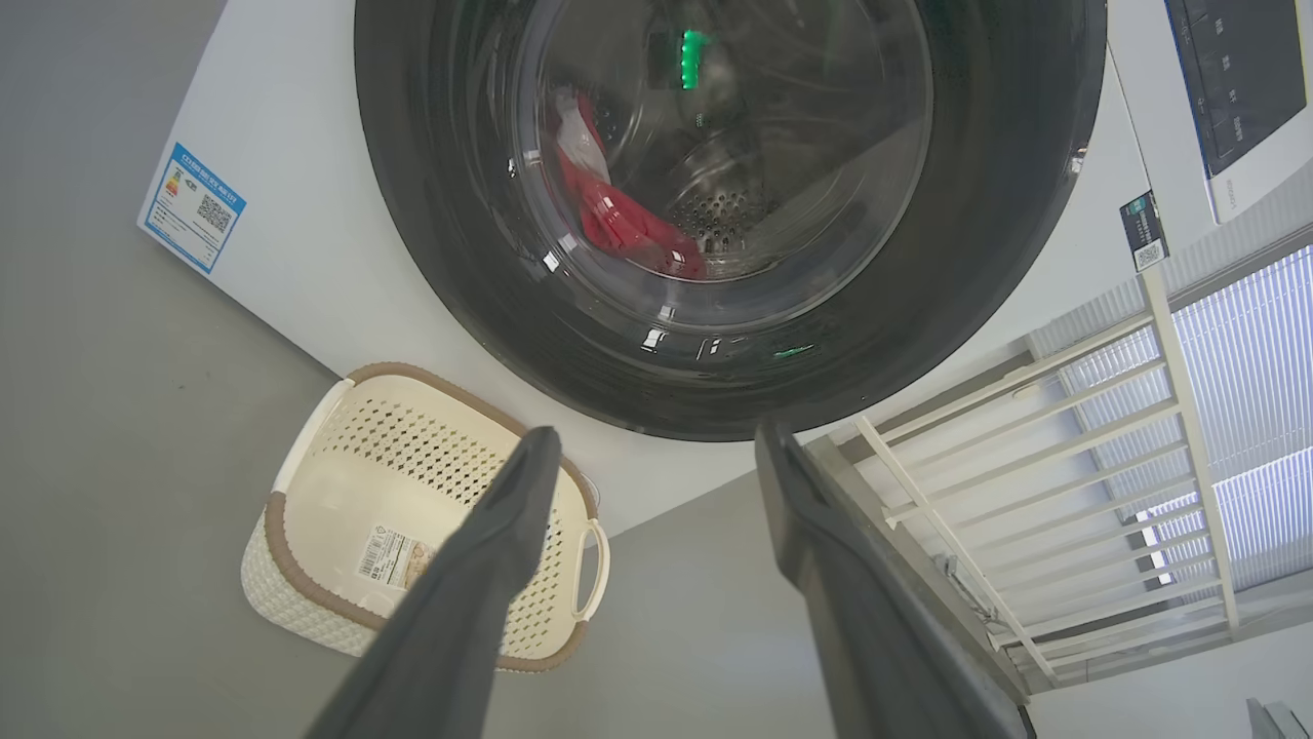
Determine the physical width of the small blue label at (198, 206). 7 centimeters
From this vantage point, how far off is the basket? 55 centimeters
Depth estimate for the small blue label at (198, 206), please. 43 centimeters
